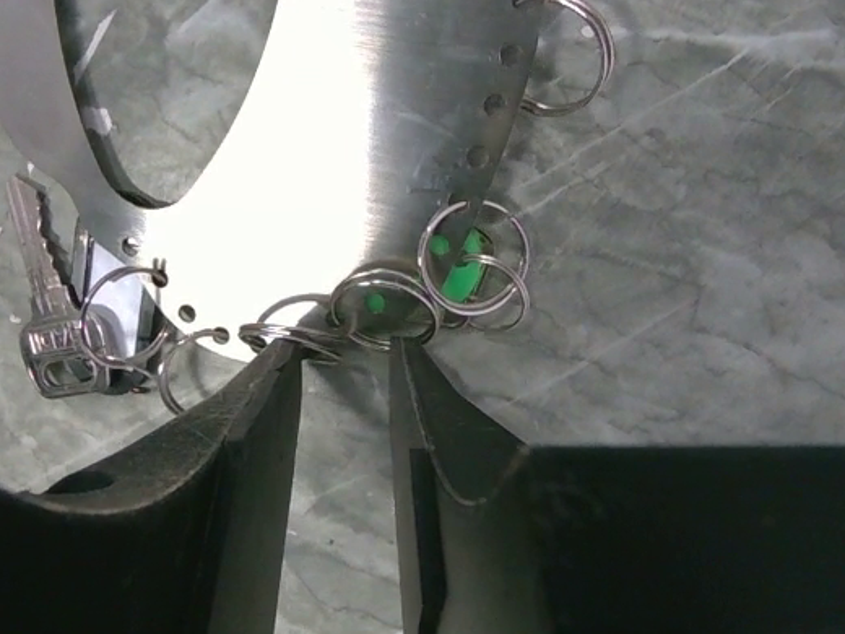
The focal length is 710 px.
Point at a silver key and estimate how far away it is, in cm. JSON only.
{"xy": [65, 376], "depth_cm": 16.9}
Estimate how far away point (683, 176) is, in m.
0.14
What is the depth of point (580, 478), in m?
0.03
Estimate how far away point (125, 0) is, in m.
0.15
